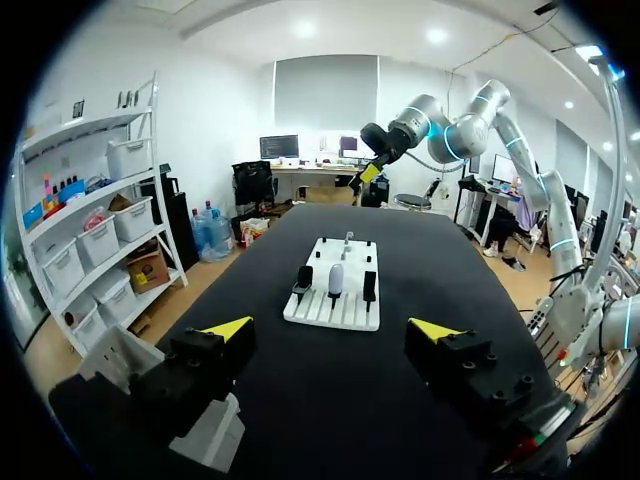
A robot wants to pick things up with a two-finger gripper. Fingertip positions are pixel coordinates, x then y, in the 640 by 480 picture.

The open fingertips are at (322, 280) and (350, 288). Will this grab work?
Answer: Yes

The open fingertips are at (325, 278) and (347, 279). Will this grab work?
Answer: Yes

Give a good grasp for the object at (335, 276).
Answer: [[322, 286], [348, 287]]

